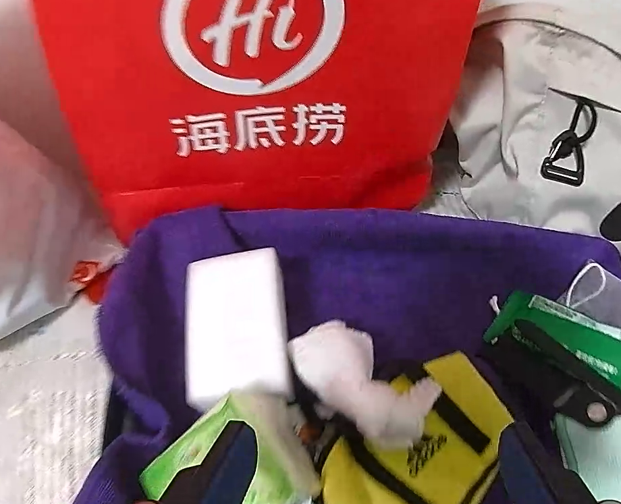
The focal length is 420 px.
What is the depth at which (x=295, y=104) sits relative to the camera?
0.215 metres

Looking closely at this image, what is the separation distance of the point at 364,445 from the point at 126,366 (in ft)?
0.409

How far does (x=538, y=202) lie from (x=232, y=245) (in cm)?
20.8

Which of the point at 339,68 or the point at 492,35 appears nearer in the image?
the point at 339,68

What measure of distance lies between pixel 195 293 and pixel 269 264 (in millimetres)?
43

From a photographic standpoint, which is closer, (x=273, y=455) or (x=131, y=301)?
(x=273, y=455)

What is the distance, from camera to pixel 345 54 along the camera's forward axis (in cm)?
19.5

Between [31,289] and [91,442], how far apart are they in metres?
0.103

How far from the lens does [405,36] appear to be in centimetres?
18.8

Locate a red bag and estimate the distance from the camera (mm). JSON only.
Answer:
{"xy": [264, 33], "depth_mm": 181}

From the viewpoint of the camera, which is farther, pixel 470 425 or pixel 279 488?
pixel 470 425

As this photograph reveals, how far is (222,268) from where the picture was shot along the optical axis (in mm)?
225

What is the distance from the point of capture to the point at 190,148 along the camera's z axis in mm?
229

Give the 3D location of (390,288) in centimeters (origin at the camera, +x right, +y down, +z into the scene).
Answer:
(5.1, 2.3, 26.0)

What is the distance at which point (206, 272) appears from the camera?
8.80 inches

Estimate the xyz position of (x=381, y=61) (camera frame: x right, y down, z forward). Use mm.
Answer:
(33, -101, 199)

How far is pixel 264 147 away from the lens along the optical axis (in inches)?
9.24

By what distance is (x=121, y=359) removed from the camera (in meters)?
0.192
